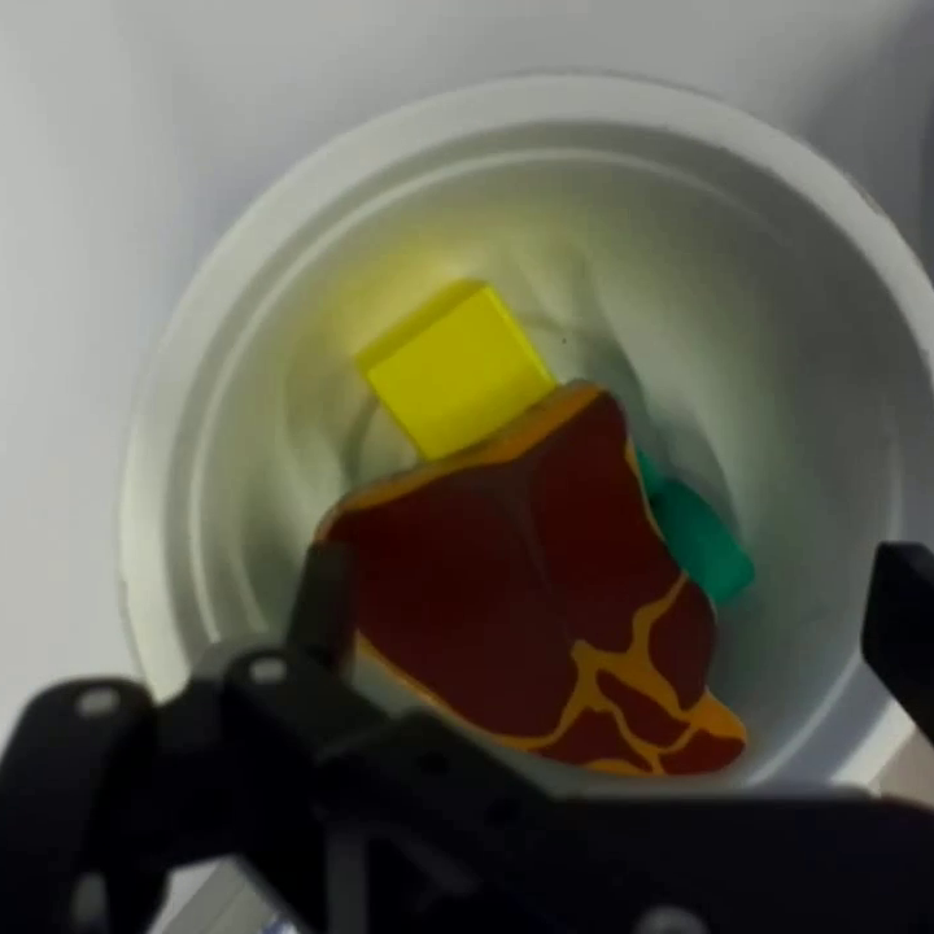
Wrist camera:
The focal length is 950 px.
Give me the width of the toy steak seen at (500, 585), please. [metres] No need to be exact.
It's about 0.06 m across.
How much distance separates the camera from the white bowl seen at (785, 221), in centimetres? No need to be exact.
Somewhere near 17 cm.
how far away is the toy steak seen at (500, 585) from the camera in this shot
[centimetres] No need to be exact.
The toy steak seen at (500, 585) sits about 18 cm away.
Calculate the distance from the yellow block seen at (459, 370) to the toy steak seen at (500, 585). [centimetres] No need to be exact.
Estimated: 4 cm.
